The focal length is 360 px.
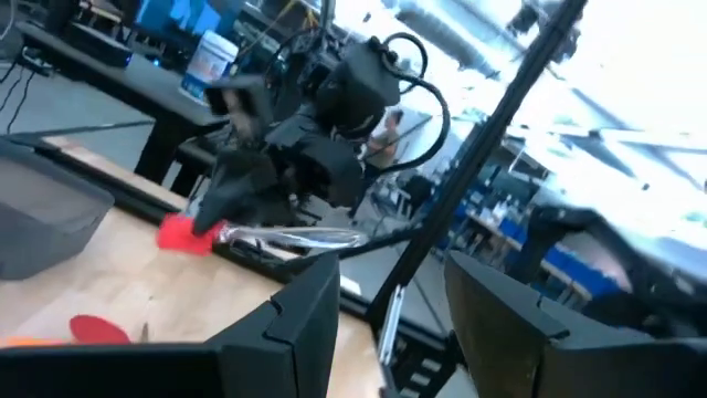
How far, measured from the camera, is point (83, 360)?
36 mm

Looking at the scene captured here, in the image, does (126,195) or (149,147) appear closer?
(126,195)

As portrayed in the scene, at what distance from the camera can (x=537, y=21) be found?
13.487 ft

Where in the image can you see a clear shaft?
[289, 237]

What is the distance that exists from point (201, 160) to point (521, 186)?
450.7 centimetres

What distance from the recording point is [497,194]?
4705mm

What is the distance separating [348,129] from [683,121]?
505.0 cm

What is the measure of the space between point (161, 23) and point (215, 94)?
82.8 centimetres

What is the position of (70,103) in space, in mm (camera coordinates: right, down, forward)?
(-2536, -880, 3134)

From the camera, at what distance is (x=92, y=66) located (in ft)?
2.893

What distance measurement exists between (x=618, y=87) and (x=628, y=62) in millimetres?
267

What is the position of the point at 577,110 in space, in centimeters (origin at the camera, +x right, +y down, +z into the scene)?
(260.1, -109.0, 417.5)

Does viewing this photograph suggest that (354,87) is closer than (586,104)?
Yes

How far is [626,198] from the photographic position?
167.33 inches

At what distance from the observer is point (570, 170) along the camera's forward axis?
4409 mm

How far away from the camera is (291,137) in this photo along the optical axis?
0.315 meters

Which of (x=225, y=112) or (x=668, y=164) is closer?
(x=225, y=112)

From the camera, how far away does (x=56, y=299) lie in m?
0.394
